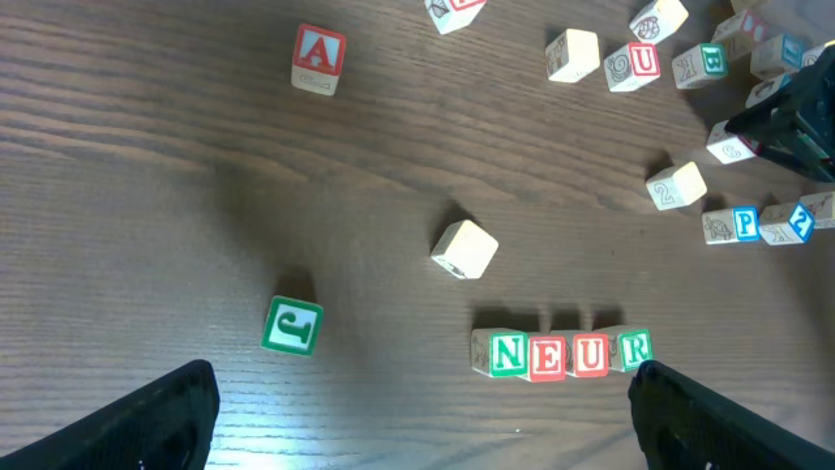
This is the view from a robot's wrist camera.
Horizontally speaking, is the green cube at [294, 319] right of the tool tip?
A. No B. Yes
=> A
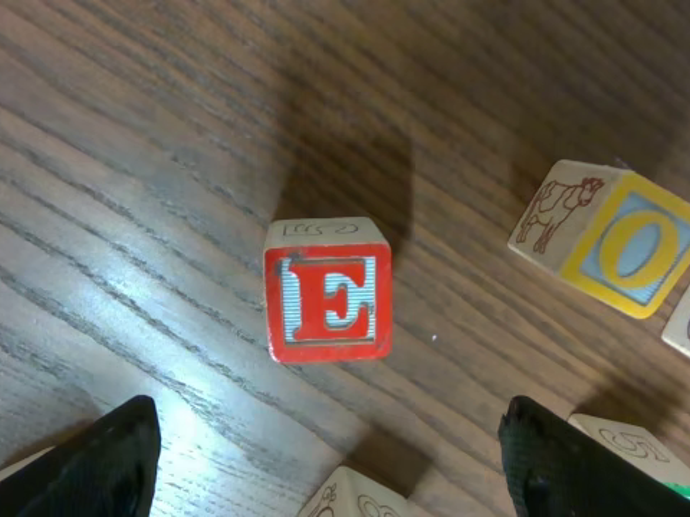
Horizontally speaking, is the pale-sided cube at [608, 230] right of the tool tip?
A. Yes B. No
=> A
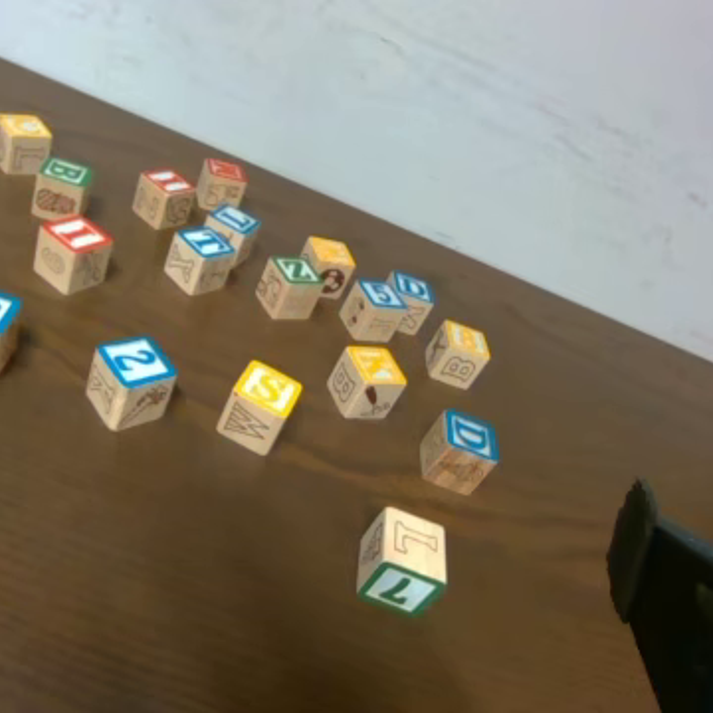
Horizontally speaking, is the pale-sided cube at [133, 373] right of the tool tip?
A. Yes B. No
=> B
